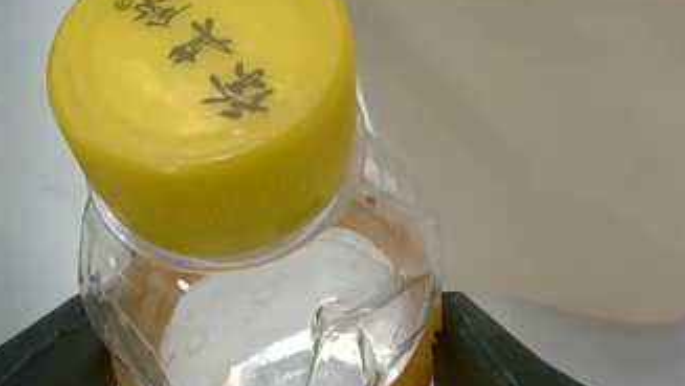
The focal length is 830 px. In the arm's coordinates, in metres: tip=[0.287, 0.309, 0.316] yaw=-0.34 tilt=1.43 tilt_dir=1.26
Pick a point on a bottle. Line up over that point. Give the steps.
Bottle: at (262, 286)
Spot straight below the gripper: (275, 307)
Offset right in the picture ≈ 0.008 m
Offset up in the picture ≈ -0.016 m (as if seen from straight overhead; perspective puts the point's pixel above the landing spot)
Picture right, in the arm's axes = (cos(yaw), sin(yaw)) = (cos(-0.34), sin(-0.34)) = (0.943, -0.333)
Picture up, in the arm's axes = (-sin(yaw), cos(yaw)) = (0.333, 0.943)
Move = offset right × picture right + offset up × picture up = 0.008 × (0.943, -0.333) + (-0.016) × (0.333, 0.943) = (0.002, -0.018) m
Goal = tip + move = (0.287, 0.309) + (0.002, -0.018) = (0.289, 0.291) m
Length of the move = √(0.002² + (-0.018)²) = 0.018 m
Lined up before moving (within 0.02 m)? 0.018 < 0.02, so yes
